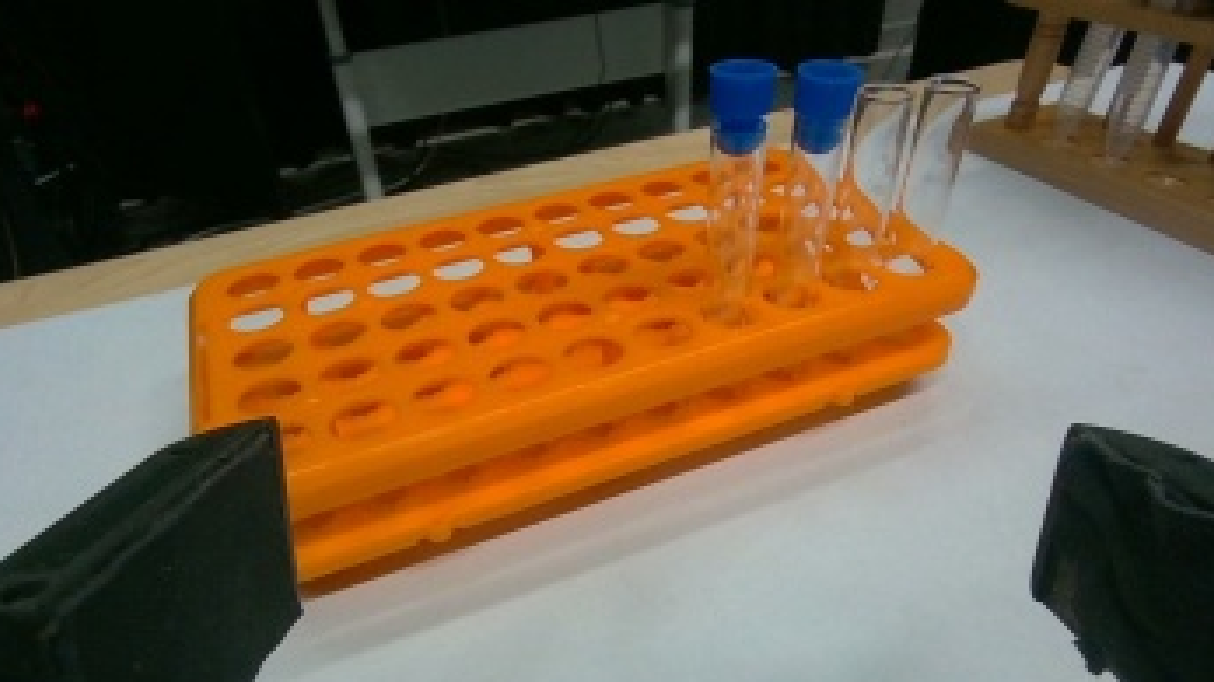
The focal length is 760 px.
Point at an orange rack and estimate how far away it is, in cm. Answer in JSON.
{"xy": [484, 358], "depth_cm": 22.3}
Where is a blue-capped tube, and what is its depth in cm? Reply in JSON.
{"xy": [830, 78], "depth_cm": 19.4}
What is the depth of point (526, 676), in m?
0.197
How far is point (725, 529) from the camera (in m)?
0.231
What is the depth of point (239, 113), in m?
1.449
